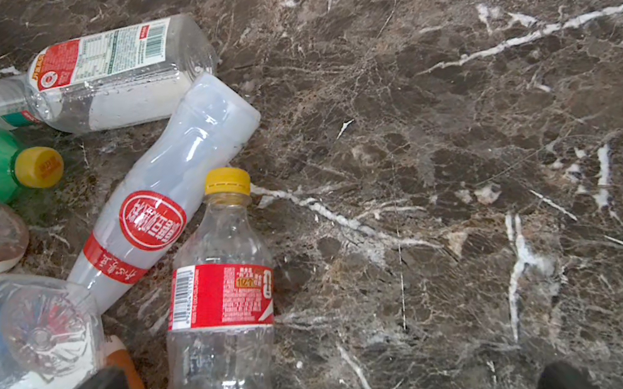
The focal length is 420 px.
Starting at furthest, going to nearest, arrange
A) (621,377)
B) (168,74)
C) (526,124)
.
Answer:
(168,74)
(526,124)
(621,377)

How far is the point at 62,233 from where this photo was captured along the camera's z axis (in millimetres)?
360

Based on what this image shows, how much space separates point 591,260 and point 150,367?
29.4cm

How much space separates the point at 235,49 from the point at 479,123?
0.211 metres

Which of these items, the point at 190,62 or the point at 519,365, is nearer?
the point at 519,365

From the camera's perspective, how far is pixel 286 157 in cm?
32.3

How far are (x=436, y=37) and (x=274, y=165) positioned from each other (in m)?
0.156

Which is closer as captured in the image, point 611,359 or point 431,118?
point 611,359

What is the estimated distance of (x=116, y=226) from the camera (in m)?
0.288

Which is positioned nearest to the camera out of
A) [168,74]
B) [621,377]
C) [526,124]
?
[621,377]

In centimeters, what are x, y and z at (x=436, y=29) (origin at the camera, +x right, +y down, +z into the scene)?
(9.9, -12.1, 31.6)

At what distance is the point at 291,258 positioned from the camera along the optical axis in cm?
30.2

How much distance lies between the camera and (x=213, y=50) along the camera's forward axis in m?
0.355

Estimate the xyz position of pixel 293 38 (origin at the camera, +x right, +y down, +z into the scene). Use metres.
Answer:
(-0.014, -0.125, 0.349)

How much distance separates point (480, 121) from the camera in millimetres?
288

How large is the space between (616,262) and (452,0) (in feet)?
0.677

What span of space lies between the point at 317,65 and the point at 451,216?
0.153m

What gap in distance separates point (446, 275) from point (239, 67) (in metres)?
0.226

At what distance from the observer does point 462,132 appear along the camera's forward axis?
0.290m

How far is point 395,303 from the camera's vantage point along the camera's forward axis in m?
0.275

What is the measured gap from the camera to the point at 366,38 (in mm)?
330

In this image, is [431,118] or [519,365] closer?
[519,365]

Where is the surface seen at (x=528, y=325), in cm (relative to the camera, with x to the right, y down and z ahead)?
(12.8, 7.1, 25.1)
